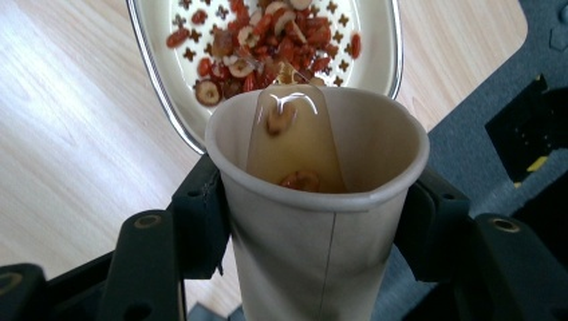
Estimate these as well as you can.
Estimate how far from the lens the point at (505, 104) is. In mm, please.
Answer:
approximately 1157 mm
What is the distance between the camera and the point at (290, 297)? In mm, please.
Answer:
approximately 81 mm
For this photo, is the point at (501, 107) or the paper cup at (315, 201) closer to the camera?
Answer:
the paper cup at (315, 201)
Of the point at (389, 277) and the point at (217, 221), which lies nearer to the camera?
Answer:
the point at (217, 221)
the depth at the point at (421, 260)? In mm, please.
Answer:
approximately 77 mm
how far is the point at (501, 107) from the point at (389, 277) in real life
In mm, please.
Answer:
approximately 818 mm
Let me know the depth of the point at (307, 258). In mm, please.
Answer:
approximately 71 mm
